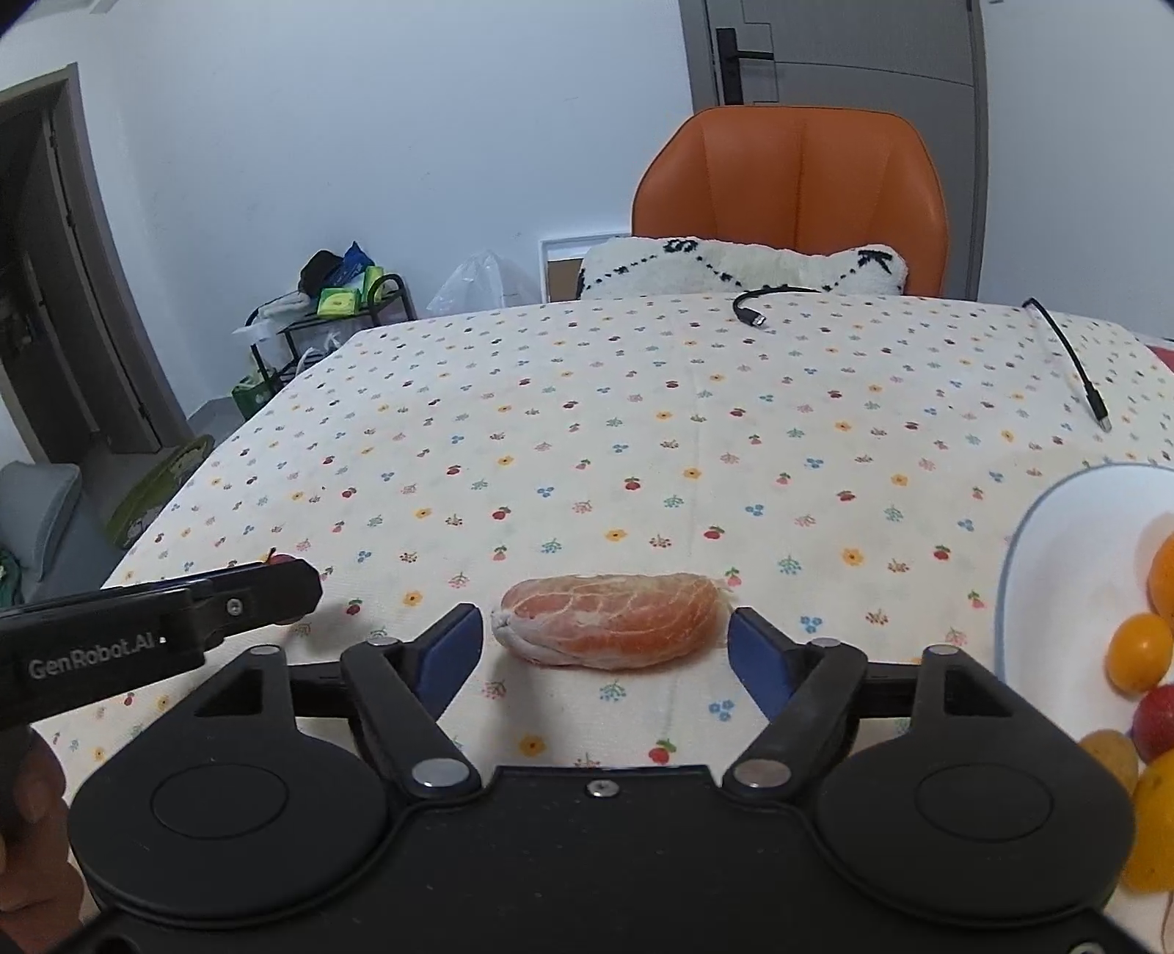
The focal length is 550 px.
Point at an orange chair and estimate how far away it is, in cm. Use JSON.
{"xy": [789, 191], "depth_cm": 70.0}
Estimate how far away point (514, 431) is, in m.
0.277
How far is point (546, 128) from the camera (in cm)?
132.4
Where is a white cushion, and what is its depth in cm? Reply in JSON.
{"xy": [742, 265], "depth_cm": 68.3}
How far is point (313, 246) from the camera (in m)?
1.626
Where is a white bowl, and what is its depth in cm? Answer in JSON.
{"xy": [1057, 557], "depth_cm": 12.7}
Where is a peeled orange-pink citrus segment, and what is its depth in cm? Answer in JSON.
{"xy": [608, 621], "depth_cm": 15.2}
